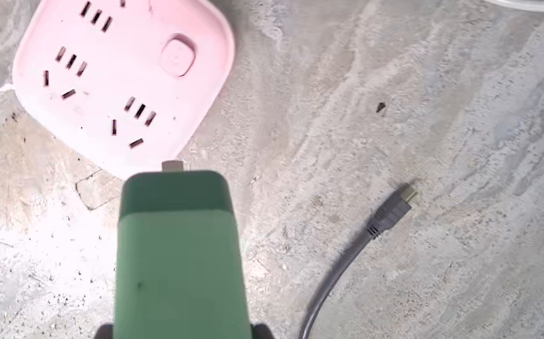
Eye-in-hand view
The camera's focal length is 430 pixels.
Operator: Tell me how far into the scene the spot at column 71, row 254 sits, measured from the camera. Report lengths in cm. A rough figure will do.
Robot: 26 cm
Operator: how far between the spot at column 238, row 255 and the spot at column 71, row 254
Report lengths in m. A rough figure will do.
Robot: 0.21 m
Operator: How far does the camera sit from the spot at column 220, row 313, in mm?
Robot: 86 mm
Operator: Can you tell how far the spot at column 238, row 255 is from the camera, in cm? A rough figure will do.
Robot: 9 cm
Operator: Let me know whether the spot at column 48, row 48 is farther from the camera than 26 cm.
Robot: No
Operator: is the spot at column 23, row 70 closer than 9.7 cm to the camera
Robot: No
